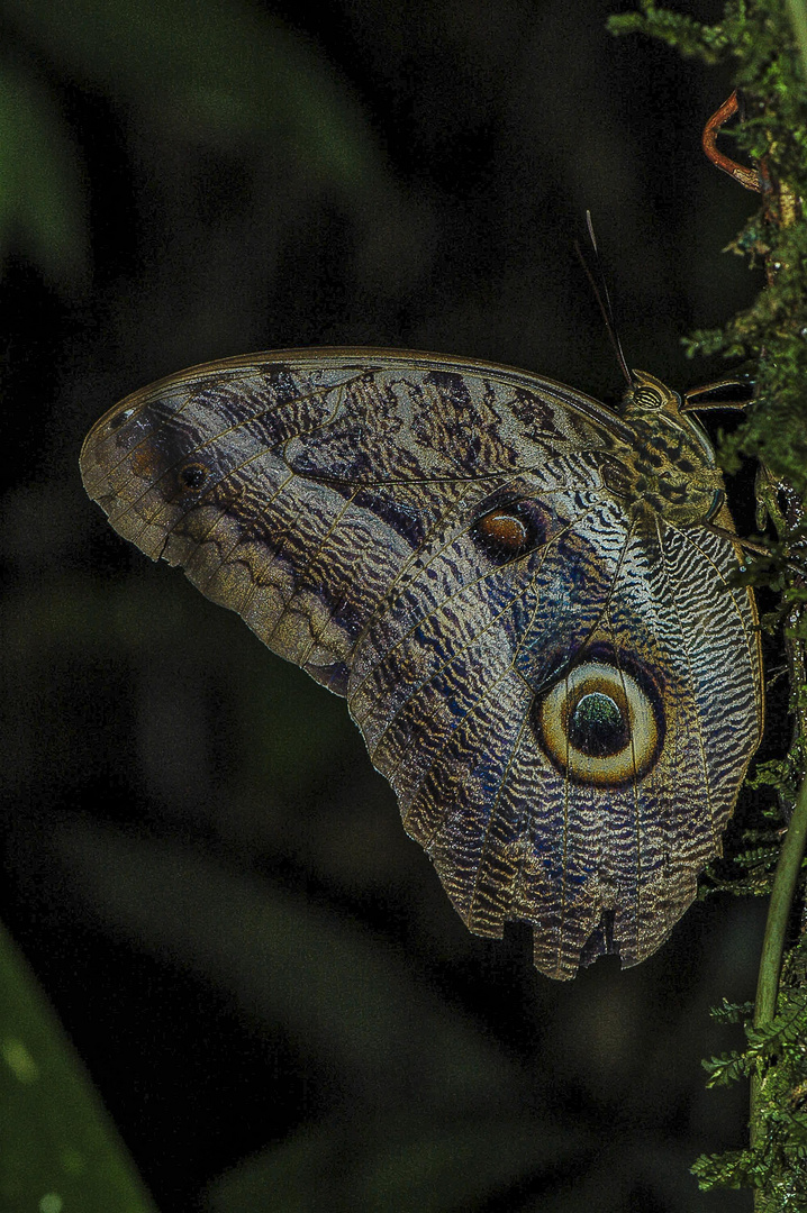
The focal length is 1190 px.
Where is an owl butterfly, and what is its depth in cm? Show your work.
Position in the image: (480, 611)
Endpoints: (193, 368), (722, 830)
Size in pixels = sqrt((722 - 193)**2 + (830 - 368)**2) = 702 px
Physical size ~ 8.9 cm
Distance = focal length * physical size / size in pixels = 1190 * 8.9 / 702 = 15.1 cm
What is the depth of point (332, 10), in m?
0.155
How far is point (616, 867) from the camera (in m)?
0.154
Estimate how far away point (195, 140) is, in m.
0.155
